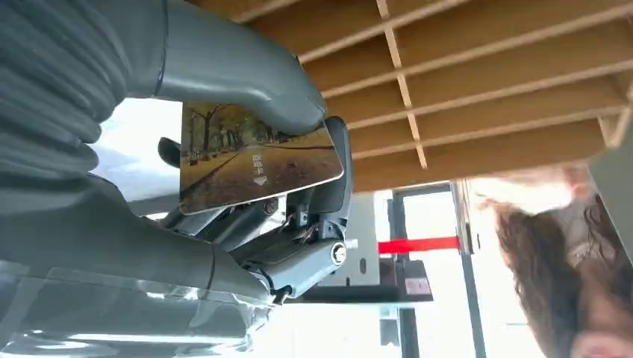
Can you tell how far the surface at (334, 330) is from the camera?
3.3 m
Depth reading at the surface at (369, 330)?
3.2 m
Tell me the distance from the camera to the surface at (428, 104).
0.2 m
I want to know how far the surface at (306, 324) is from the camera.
3.4 m
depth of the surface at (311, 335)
3.4 m
